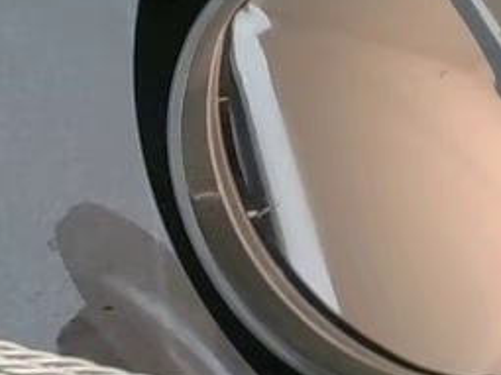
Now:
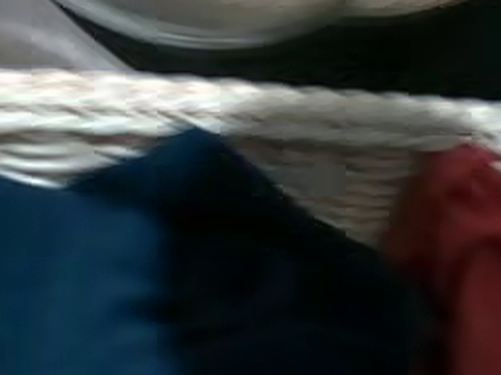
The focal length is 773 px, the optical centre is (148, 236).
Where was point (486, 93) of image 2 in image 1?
out of view
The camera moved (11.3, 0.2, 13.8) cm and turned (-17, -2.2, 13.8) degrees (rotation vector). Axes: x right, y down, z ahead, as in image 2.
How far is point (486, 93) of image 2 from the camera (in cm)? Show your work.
In image 1: out of view, so can't triangulate
Depth by eye ~ 23.7 cm
